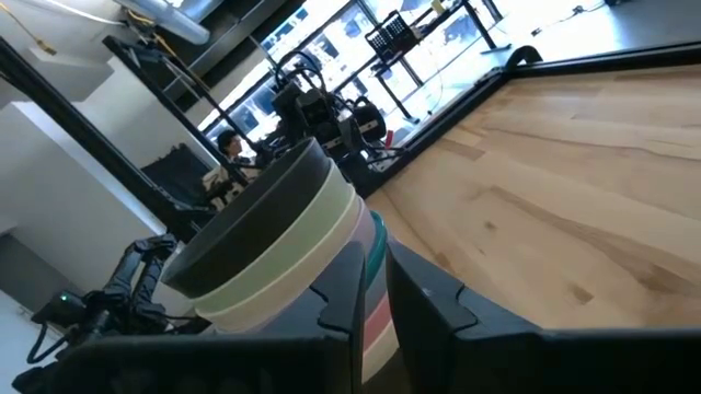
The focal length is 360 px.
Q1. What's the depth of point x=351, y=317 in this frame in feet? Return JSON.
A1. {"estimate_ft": 0.2}

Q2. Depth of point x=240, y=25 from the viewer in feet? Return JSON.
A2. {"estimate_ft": 14.9}

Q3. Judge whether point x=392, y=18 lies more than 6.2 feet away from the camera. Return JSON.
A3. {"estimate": true}

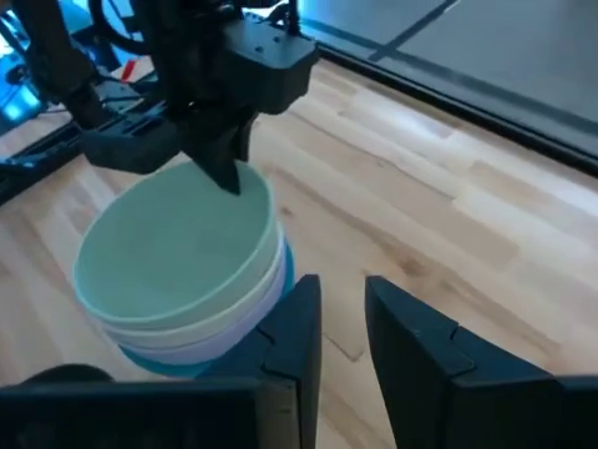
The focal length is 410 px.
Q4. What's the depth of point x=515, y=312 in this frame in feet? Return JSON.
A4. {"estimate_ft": 1.3}

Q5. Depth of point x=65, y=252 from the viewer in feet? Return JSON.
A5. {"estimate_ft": 1.8}

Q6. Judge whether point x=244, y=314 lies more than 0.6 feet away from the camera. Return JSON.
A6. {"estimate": true}

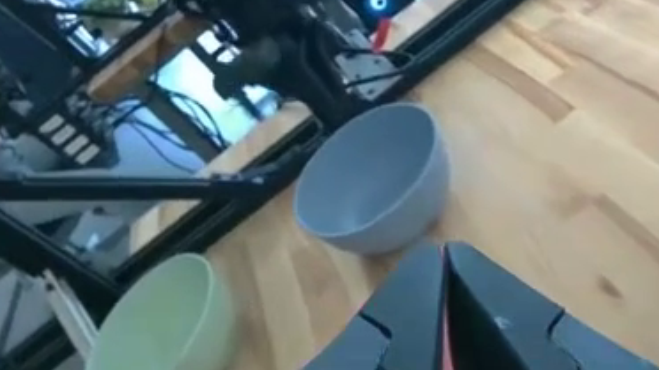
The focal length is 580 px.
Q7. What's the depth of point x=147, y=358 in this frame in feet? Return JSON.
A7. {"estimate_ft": 1.9}

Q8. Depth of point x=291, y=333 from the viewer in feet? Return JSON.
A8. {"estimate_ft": 1.8}

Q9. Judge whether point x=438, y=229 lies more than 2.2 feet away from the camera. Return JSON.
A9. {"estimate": false}

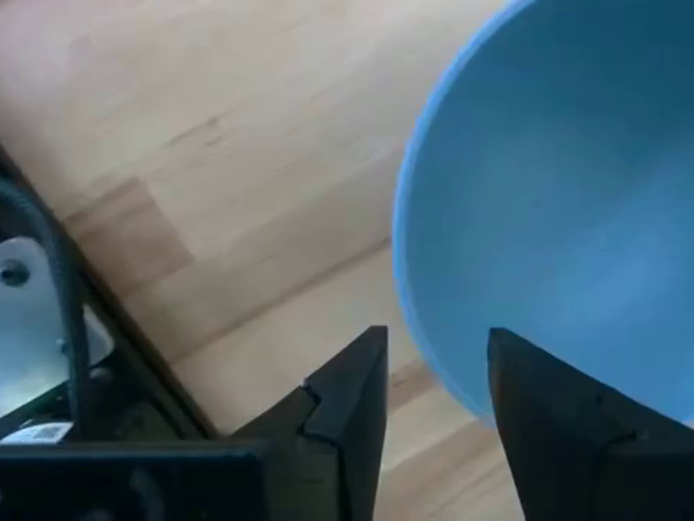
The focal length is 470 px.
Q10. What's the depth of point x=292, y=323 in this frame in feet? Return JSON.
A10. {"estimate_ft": 0.7}

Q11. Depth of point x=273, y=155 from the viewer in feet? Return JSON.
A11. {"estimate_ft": 0.6}

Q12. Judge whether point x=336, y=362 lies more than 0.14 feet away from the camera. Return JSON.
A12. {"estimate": true}

